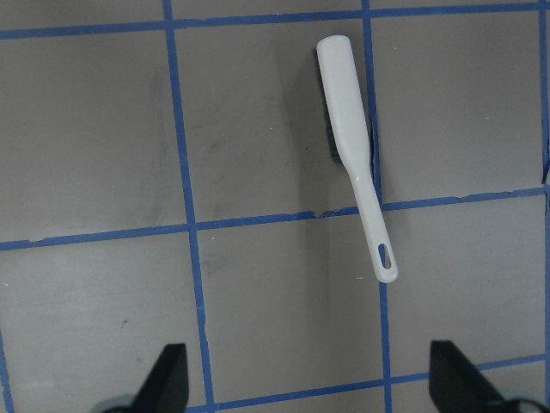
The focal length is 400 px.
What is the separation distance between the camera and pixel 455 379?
0.406ft

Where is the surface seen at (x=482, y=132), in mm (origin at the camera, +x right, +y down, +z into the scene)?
(264, -94, 517)

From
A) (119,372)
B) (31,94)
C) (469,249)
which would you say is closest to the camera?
(31,94)

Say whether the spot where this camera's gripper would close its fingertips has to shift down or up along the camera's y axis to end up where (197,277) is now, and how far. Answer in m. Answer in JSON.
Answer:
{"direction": "down", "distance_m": 0.032}

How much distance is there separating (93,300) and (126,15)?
338 millimetres

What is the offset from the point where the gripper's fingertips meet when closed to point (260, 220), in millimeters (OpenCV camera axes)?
(-35, -39, 337)

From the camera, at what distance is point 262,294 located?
50.8 cm

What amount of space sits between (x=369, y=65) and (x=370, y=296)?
295mm

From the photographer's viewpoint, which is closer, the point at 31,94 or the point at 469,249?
the point at 31,94

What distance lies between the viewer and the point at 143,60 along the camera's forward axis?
18.12 inches

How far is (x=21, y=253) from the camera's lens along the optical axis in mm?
468

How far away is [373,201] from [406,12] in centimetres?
24.5

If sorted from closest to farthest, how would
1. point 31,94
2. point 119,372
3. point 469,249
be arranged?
point 31,94 < point 119,372 < point 469,249

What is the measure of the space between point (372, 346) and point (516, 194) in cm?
28.2

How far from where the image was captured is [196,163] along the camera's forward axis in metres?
0.48

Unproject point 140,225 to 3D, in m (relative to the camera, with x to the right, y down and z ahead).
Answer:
(-0.169, 0.027, 0.481)

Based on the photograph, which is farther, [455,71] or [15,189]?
[455,71]

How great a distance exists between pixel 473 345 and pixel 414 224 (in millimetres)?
195

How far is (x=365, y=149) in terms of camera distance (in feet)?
1.47

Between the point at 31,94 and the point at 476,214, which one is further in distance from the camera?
the point at 476,214

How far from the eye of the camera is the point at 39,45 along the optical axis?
1.460 feet

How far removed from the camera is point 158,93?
1.530 ft

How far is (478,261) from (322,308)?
0.22 metres

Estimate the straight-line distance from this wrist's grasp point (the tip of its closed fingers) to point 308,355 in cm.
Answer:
39.2

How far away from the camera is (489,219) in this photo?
1.746ft

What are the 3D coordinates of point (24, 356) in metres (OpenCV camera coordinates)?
(-0.313, 0.187, 0.482)

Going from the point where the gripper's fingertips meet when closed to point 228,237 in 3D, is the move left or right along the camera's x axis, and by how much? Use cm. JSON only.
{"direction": "left", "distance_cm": 7.6}
